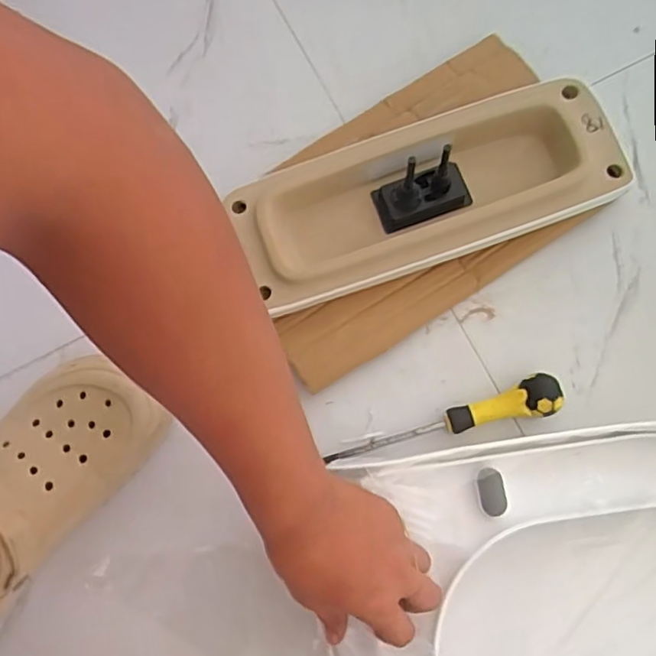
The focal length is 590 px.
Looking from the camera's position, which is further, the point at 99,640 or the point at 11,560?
the point at 99,640

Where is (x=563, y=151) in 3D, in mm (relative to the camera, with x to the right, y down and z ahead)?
(195, -146, 486)

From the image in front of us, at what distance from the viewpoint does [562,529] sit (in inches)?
17.13

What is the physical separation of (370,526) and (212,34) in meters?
0.483

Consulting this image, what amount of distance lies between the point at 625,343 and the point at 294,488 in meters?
0.322

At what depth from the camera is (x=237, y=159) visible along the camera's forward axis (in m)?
0.550

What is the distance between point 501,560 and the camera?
43.6cm

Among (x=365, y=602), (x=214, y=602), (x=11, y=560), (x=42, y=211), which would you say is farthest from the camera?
(x=214, y=602)

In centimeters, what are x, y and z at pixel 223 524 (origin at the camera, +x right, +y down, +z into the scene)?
(-8.7, 16.4, 49.0)

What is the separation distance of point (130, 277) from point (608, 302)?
42.3 cm

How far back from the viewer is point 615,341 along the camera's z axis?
0.494 meters

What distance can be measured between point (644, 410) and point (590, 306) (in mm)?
95

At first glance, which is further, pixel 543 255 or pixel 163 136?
pixel 543 255

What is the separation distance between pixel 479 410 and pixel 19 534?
35.5 cm

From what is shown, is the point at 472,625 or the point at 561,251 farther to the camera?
the point at 561,251

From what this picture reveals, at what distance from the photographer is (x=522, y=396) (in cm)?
47.0

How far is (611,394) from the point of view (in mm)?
485

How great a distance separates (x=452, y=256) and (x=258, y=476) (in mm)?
263

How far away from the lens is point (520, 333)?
19.72 inches

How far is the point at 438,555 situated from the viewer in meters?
0.438

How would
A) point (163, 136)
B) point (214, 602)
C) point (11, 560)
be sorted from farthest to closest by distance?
point (214, 602) > point (11, 560) > point (163, 136)

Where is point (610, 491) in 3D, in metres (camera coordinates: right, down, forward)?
(0.212, 0.123, 0.441)

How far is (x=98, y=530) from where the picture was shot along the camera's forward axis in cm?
49.7
